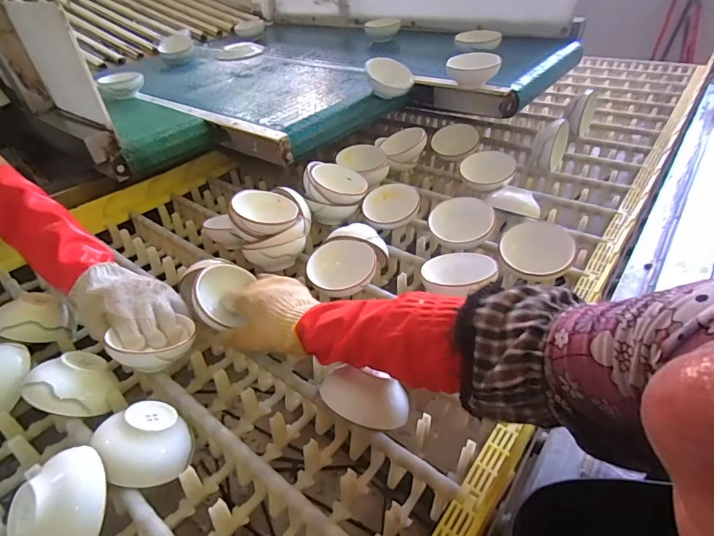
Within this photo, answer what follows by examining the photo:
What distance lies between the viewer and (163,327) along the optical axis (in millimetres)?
557

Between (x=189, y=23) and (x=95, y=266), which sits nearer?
(x=95, y=266)

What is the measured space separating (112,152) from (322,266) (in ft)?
1.61

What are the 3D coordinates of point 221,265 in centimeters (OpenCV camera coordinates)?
(-20.1, -0.3, 60.3)

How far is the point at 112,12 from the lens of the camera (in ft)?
5.11

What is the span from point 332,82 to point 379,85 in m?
0.16

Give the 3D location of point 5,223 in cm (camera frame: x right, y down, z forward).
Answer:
(-53.9, -6.8, 61.2)

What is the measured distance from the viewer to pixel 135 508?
0.40 m

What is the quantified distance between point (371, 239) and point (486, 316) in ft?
1.11

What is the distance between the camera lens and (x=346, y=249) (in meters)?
0.66

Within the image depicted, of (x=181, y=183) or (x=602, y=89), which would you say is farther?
(x=602, y=89)

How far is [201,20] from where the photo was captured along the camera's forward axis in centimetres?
166.1

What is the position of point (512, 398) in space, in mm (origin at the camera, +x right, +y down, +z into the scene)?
(121, 102, 326)

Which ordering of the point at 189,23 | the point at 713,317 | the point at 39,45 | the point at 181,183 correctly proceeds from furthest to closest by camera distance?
the point at 189,23
the point at 181,183
the point at 39,45
the point at 713,317

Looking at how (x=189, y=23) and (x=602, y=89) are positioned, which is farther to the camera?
(x=189, y=23)

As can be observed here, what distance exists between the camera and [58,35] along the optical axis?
685mm

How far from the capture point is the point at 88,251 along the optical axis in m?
0.61

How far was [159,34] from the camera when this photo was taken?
1.54 metres

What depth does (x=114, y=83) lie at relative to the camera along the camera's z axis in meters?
1.01

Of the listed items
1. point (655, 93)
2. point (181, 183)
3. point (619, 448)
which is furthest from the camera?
point (655, 93)

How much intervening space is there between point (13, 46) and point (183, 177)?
1.306 feet

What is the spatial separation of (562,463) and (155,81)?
50.74 inches

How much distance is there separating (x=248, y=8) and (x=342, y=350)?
5.674 ft
